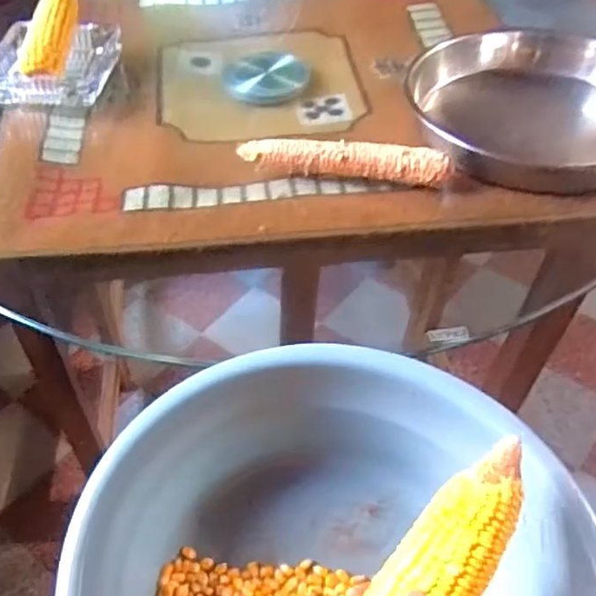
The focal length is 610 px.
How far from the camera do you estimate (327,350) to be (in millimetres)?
472

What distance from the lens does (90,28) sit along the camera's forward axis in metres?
0.810

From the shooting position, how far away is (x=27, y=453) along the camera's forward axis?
1088 millimetres

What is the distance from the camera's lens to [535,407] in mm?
1210

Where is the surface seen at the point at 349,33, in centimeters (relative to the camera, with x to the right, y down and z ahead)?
(6.4, -36.0, 91.3)

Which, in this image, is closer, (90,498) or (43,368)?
(90,498)

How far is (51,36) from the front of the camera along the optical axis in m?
0.727

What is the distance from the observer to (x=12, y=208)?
618mm

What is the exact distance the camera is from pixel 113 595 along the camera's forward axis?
394mm

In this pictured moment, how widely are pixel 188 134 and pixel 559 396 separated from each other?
89.4 centimetres

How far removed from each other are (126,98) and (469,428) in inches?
23.44

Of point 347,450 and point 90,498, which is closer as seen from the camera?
point 90,498

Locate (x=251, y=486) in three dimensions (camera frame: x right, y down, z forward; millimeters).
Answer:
(-41, 165, 508)

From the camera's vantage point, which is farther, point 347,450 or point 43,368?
point 43,368

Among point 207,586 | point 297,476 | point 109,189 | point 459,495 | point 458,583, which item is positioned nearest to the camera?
point 458,583

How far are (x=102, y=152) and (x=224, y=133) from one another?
146 mm

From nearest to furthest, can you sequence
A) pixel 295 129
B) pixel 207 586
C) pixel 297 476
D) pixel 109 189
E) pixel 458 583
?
pixel 458 583 < pixel 207 586 < pixel 297 476 < pixel 109 189 < pixel 295 129

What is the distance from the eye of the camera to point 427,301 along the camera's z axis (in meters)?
1.172

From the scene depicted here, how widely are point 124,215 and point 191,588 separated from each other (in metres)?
0.370

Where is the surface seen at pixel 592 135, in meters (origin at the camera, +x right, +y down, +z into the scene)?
(0.327, -0.177, 0.769)

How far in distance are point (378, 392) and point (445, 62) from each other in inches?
16.92

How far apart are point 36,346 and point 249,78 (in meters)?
0.431

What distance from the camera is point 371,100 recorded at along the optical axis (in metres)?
0.808
